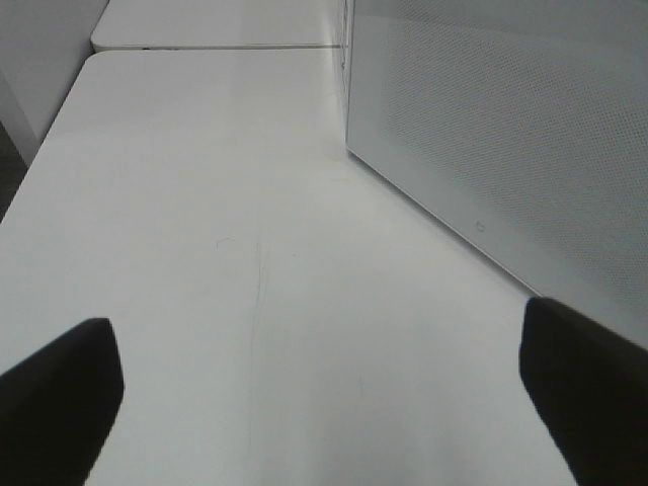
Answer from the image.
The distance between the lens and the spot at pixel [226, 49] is 71.1 centimeters.
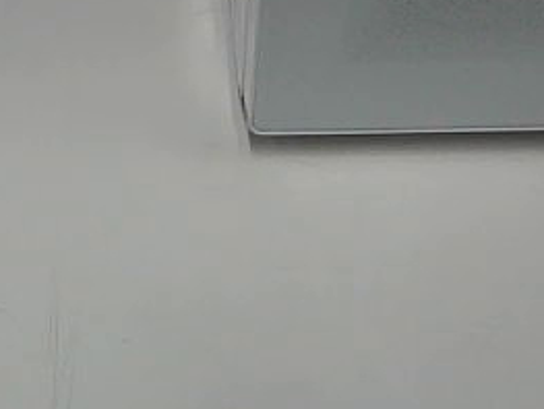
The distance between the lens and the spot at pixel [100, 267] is 48.4 centimeters.
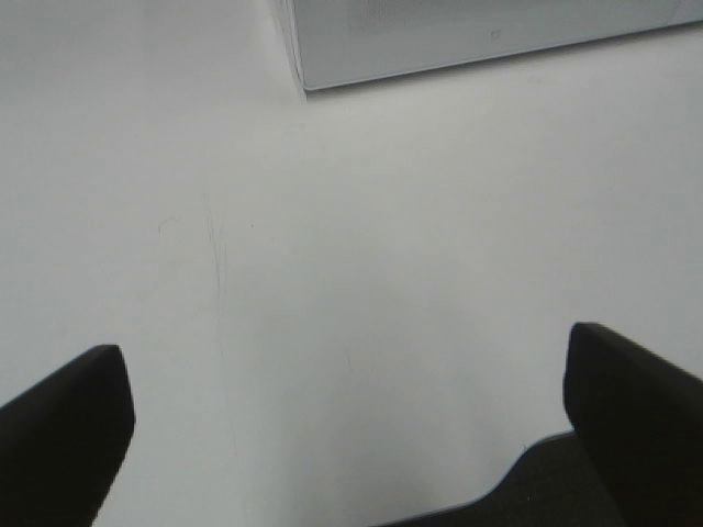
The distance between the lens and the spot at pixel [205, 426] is 34.3 centimeters.
